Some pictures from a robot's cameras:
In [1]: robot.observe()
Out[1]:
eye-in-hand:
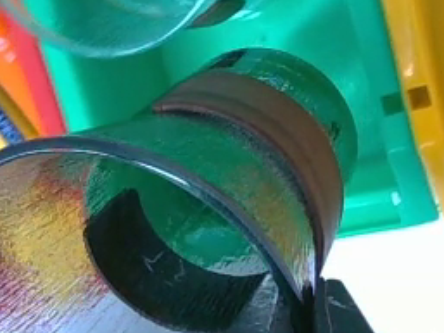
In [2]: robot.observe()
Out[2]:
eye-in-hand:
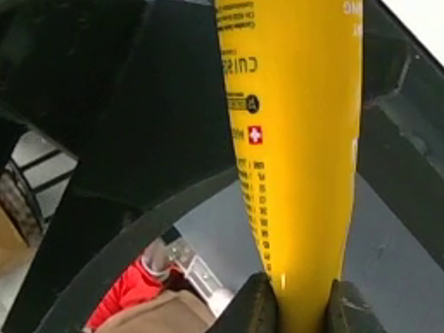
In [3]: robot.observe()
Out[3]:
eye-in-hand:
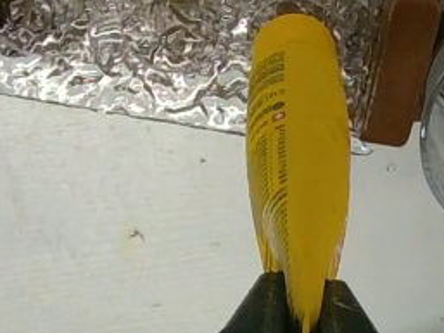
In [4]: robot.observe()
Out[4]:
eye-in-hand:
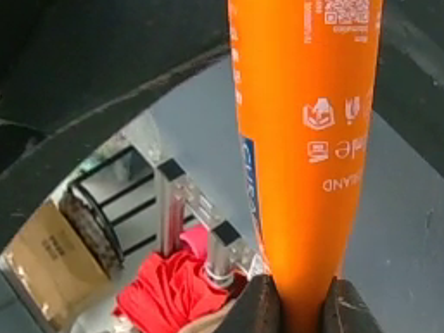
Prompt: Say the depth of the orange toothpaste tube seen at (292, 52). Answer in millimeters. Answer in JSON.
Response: {"value_mm": 115}

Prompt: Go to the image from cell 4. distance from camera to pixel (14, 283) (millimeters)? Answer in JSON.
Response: {"value_mm": 2486}

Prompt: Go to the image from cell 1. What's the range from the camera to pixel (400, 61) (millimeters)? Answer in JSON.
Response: {"value_mm": 211}

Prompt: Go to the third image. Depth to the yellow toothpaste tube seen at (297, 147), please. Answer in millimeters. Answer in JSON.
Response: {"value_mm": 171}

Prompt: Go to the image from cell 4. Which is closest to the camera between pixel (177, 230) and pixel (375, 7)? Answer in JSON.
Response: {"value": "pixel (375, 7)"}

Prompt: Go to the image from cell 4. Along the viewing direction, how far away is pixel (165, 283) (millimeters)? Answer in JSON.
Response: {"value_mm": 1093}

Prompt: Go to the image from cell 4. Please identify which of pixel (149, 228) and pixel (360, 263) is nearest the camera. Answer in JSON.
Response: {"value": "pixel (360, 263)"}

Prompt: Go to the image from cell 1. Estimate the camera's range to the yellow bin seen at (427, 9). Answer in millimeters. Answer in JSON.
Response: {"value_mm": 208}

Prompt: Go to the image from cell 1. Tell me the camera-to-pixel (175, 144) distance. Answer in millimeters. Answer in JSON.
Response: {"value_mm": 134}

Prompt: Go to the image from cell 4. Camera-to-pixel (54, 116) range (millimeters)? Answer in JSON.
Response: {"value_mm": 180}

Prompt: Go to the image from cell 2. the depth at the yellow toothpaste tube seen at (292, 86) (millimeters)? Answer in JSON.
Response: {"value_mm": 121}

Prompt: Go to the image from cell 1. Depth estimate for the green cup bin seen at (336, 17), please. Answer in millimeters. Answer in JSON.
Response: {"value_mm": 291}

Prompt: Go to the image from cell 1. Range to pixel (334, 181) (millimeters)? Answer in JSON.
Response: {"value_mm": 166}

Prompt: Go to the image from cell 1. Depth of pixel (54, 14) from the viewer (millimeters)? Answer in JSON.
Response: {"value_mm": 251}

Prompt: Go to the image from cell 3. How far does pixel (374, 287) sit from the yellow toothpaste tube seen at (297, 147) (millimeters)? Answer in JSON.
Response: {"value_mm": 252}

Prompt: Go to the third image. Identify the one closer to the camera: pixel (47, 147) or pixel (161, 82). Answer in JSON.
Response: {"value": "pixel (161, 82)"}

